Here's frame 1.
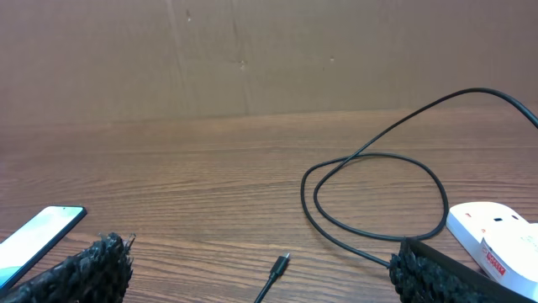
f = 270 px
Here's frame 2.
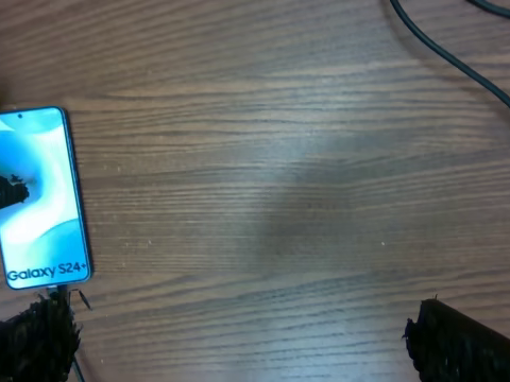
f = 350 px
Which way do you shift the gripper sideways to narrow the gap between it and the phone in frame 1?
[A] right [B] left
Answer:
B
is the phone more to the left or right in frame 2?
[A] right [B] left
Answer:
B
